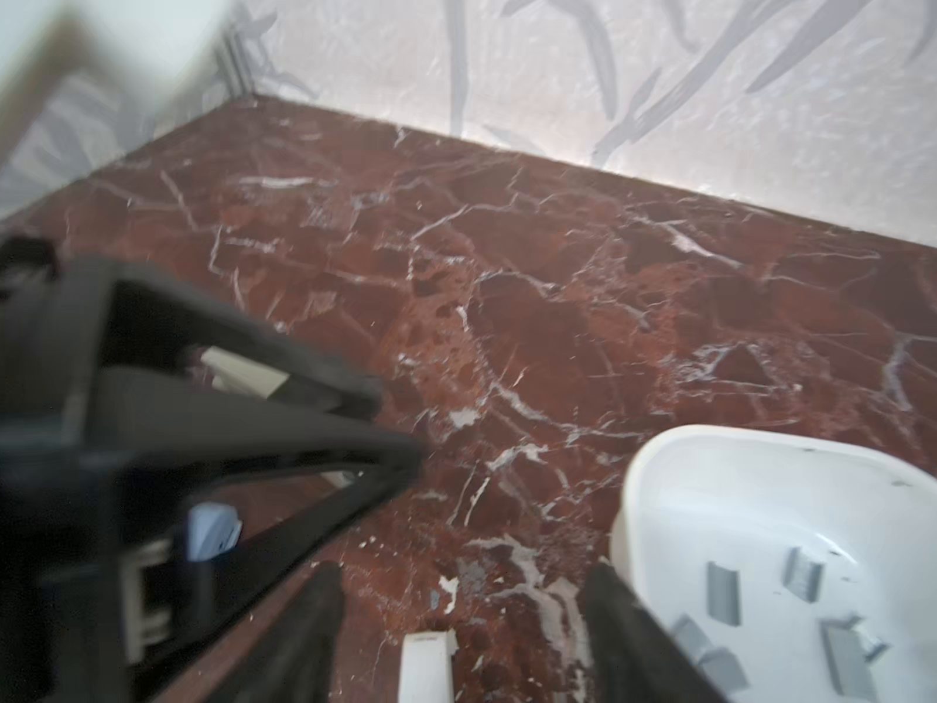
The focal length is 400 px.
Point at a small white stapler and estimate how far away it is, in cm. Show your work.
Location: (425, 666)
Endpoints: (400, 664), (451, 668)
Apparent span = √((451 - 400)² + (668 - 664)²) = 51 px
True span ≈ 2.4 cm
Depth = focal length · true span / apparent span = 400 · 2.4 / 51 = 18.8 cm
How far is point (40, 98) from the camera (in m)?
0.058
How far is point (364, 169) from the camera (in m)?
0.487
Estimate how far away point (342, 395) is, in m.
0.134
